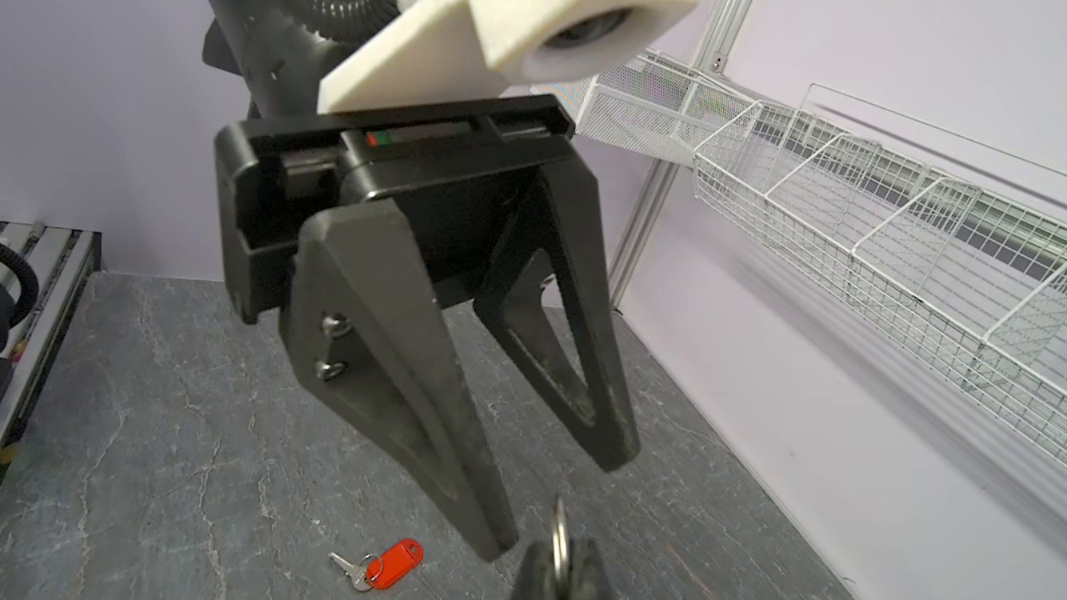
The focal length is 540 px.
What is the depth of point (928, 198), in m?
0.558
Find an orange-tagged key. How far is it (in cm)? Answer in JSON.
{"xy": [393, 565], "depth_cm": 41.0}
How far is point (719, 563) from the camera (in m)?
0.534
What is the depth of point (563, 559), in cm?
8.7
